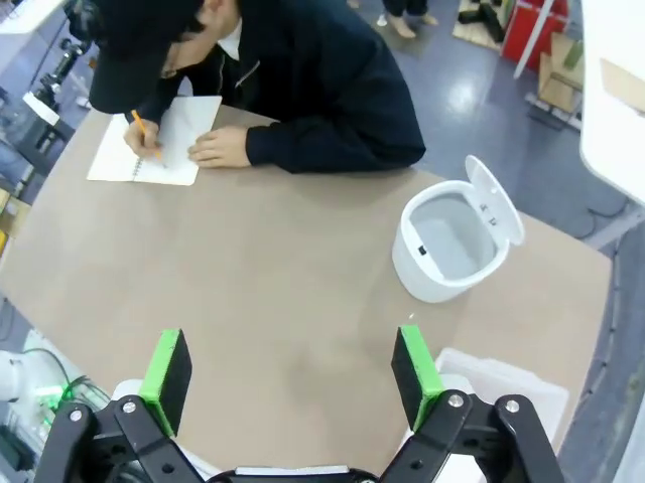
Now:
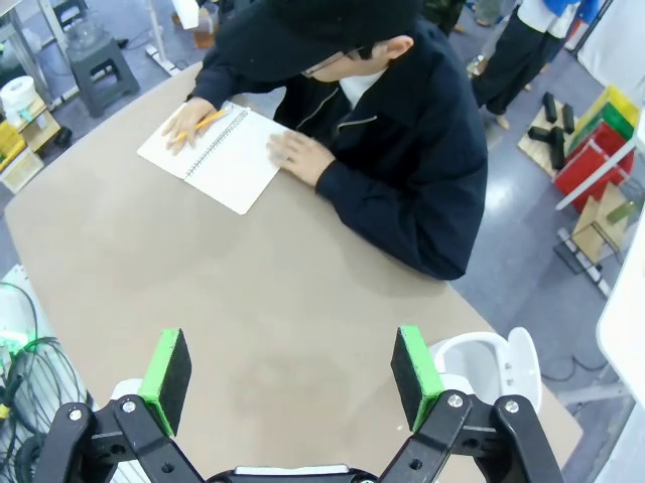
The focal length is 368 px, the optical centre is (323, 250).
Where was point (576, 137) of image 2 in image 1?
[507, 5]
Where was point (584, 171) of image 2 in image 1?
[524, 32]
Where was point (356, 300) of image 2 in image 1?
[320, 212]
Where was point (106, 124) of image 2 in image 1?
[54, 170]
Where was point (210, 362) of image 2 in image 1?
[210, 325]
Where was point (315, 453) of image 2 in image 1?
[339, 372]
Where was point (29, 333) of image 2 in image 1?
[62, 383]
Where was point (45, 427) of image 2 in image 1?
hidden
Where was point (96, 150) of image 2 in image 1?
[53, 195]
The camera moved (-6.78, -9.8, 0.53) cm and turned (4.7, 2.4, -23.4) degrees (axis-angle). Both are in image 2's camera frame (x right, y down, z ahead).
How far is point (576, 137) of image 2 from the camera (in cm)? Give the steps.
In image 1: (507, 5)
Lens distortion: too large to triangulate
Estimated depth ~ 197.8 cm
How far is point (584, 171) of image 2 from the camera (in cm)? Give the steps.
In image 1: (524, 32)
Lens distortion: too large to triangulate
Estimated depth ~ 163.2 cm
